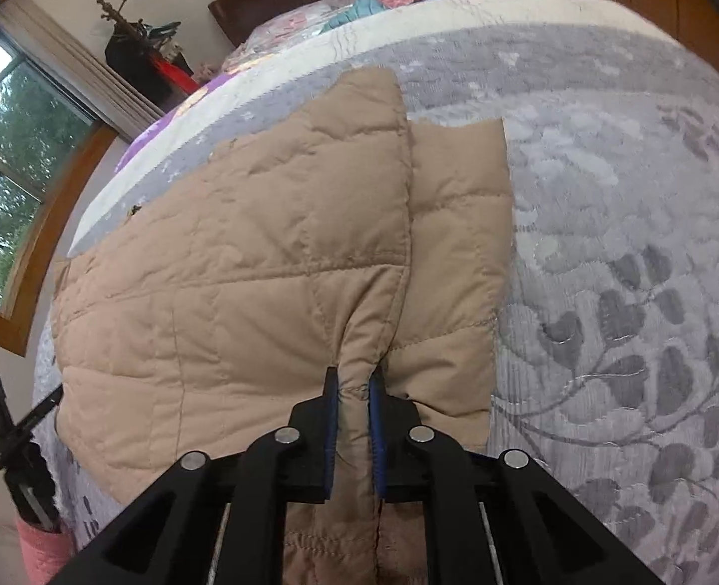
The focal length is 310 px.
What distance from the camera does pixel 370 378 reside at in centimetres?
11.1

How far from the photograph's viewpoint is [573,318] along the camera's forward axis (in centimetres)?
10.7

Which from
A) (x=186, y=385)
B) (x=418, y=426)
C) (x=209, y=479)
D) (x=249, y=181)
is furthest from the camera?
(x=249, y=181)

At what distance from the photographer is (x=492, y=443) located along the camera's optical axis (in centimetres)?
10.3

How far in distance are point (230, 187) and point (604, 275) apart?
0.212m

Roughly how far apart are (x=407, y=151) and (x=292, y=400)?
0.130 meters

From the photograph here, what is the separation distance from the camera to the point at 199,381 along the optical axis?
0.137 m

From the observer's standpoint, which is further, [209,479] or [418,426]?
[418,426]

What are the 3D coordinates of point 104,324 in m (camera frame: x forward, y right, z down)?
(0.173, -0.193, 0.023)

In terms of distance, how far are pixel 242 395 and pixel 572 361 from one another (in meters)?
0.145

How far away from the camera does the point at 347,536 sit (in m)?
0.090

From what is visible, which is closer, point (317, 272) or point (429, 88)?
point (317, 272)

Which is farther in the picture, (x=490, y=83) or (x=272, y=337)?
(x=490, y=83)

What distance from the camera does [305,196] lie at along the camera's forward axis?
0.472ft

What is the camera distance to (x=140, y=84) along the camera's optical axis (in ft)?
4.451

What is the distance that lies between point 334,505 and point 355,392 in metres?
0.045

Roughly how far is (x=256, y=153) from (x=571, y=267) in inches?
7.65

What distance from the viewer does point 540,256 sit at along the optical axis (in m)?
0.122

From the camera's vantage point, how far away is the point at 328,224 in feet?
0.437

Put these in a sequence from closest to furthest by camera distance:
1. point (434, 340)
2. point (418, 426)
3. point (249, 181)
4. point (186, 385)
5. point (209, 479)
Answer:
point (209, 479)
point (418, 426)
point (434, 340)
point (186, 385)
point (249, 181)

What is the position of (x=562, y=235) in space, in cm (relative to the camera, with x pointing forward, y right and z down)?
(12.0, 9.5, -2.7)

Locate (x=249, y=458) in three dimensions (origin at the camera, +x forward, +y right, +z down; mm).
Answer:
(65, -27, 41)

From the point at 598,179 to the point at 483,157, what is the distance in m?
0.067
